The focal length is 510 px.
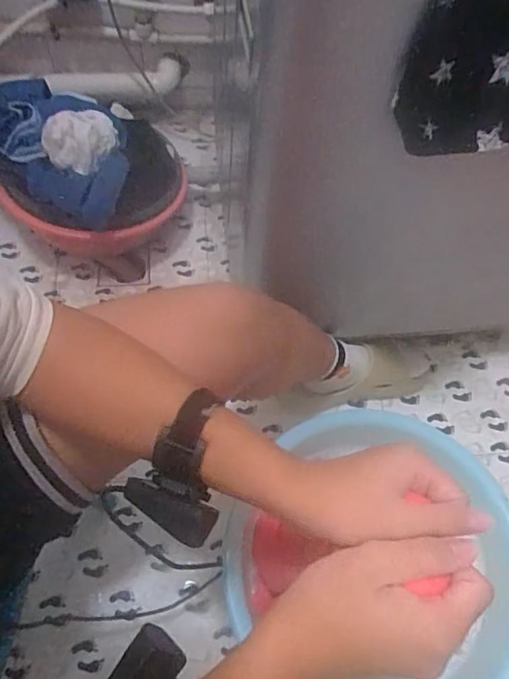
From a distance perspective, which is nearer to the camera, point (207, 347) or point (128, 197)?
point (207, 347)

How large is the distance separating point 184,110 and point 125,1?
25.1cm

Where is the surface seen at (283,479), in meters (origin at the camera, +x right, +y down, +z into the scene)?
(0.019, 0.093, 0.336)

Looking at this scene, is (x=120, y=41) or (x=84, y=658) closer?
(x=84, y=658)

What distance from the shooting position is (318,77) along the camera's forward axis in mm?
857

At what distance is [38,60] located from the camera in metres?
1.121

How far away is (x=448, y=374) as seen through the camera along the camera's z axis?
3.123 feet

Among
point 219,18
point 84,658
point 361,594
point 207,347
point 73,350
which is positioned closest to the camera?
point 361,594

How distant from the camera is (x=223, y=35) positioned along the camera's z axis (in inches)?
41.51

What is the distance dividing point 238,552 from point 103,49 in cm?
106.4

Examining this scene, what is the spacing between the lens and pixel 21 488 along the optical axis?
53.4 centimetres

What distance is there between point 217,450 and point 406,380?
2.037 ft

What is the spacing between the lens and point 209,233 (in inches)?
42.08

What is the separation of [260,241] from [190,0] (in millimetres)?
510

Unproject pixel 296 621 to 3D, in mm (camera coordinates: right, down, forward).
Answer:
(25, 165, 297)

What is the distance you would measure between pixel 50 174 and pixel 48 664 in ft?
2.485

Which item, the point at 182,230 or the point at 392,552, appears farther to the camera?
the point at 182,230

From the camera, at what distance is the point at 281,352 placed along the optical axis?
570 millimetres

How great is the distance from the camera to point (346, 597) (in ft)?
0.954

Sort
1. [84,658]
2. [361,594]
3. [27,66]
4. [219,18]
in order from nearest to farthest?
[361,594], [84,658], [219,18], [27,66]

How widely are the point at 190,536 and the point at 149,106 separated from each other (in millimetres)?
1084

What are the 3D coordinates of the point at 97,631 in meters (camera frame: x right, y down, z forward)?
(-0.227, 0.421, 0.731)

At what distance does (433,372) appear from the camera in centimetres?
95.4
